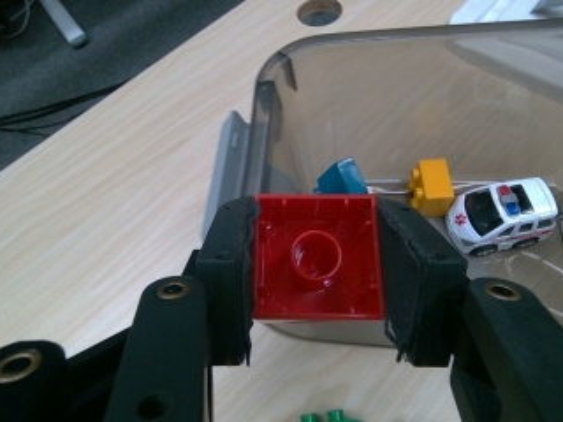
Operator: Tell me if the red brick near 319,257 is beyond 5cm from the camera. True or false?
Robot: True.
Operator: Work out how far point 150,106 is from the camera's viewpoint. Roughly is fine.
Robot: Maybe 39cm.
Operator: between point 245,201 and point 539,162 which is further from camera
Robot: It's point 539,162.
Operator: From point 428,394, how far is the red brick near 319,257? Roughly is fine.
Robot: Looks like 18cm.
